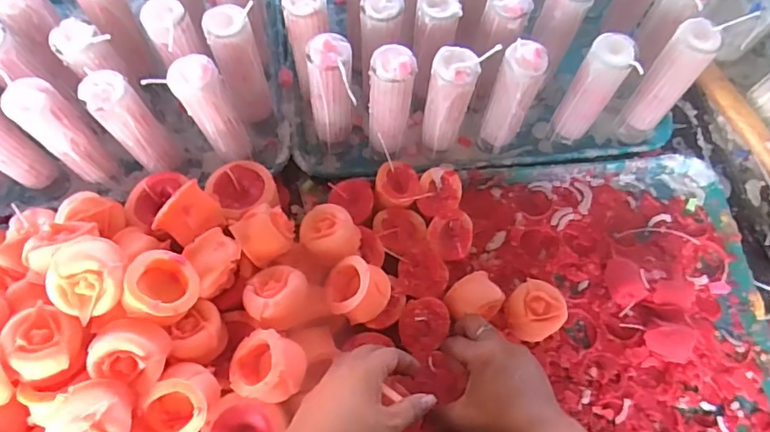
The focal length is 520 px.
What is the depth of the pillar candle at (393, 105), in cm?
53.0
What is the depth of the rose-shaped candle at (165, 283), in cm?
43.2
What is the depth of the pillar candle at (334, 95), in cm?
52.9
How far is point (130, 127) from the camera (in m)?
0.494
